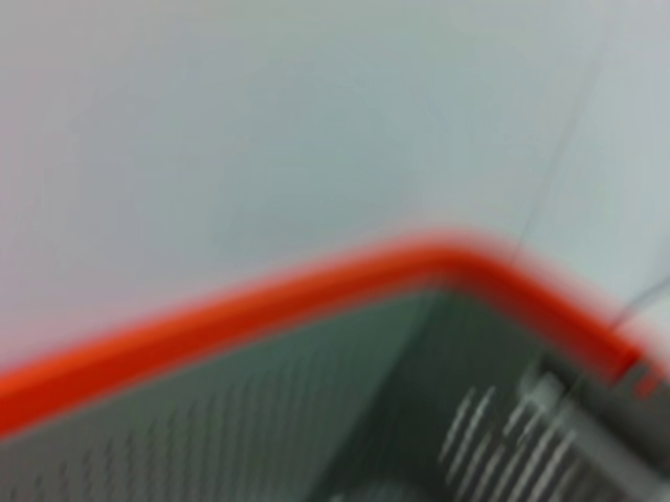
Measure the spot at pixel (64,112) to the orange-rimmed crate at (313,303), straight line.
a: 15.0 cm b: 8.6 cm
a
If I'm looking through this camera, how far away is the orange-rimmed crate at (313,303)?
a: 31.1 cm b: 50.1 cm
a
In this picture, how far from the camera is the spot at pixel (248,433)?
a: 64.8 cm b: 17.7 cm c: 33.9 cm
c
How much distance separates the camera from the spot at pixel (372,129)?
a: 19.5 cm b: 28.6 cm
b
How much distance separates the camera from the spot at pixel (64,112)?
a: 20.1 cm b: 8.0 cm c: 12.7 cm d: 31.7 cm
a
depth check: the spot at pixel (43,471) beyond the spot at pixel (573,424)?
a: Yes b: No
b
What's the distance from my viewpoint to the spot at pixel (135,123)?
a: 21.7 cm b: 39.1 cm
a
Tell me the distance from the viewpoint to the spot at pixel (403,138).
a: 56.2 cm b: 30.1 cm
b
